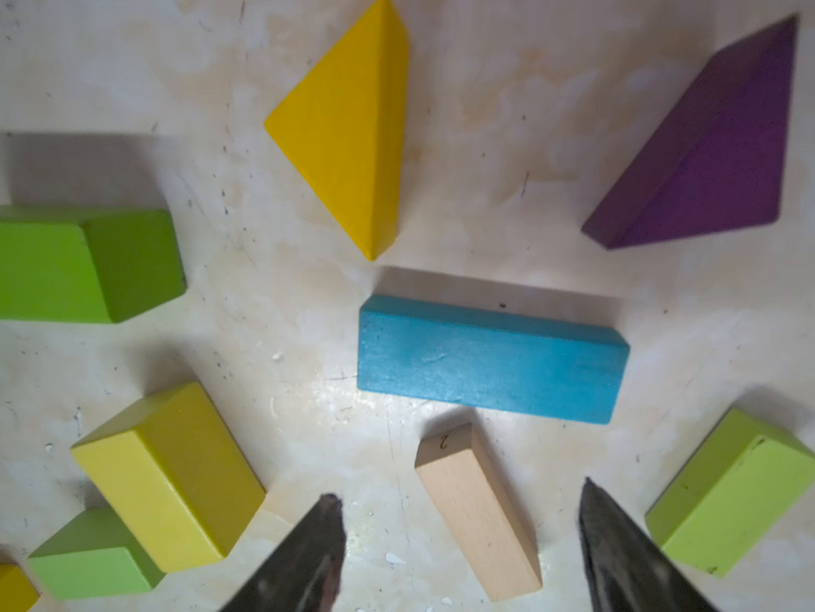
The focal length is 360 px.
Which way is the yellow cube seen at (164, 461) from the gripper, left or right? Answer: Left.
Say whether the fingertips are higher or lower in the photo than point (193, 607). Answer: Higher.
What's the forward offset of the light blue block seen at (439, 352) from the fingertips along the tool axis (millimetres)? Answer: 40mm.
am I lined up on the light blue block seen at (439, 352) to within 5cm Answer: Yes.
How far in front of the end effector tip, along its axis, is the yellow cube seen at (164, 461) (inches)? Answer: 1.1in.
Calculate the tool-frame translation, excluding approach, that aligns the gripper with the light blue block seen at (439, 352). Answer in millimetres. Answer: 9mm to the left, 21mm up.
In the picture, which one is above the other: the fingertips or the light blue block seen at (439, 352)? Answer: The light blue block seen at (439, 352).
